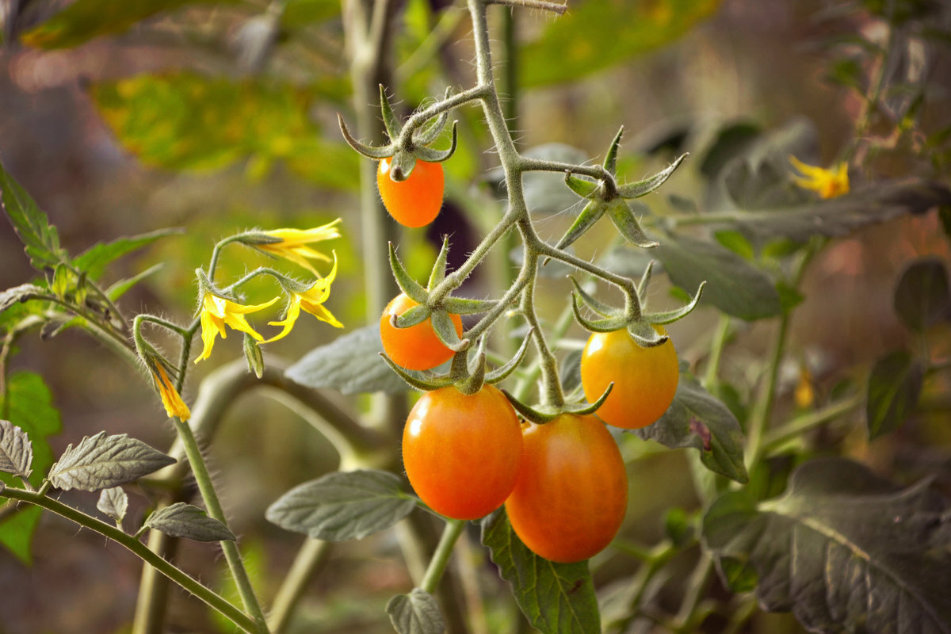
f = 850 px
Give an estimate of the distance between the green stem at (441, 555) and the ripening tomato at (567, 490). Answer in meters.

about 0.051 m

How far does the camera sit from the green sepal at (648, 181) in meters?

about 0.159 m

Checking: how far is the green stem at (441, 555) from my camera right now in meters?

about 0.198 m

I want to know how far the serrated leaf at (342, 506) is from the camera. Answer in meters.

about 0.197 m

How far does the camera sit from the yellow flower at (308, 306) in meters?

about 0.162 m

